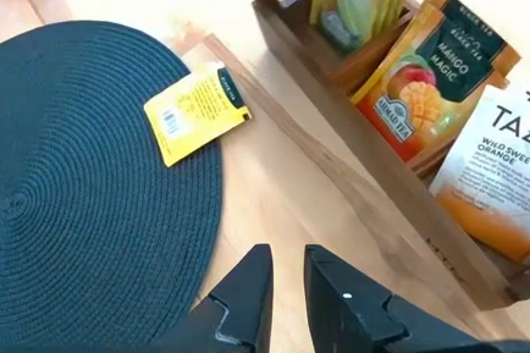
Q: Reading the image from its left edge, does the packet at (x=523, y=180) come later than the yellow tea sachet at (x=198, y=109)?
A: Yes
Q: Someone directly behind the camera, looking where it looks, wants to face the brown tray at (x=498, y=281). Should they turn left or right?
A: Right
Q: Suppose the picture is reflected across a vertical line. Would the packet at (x=523, y=180) then sit to the right or left of the yellow tea sachet at (x=198, y=109)?
A: Left
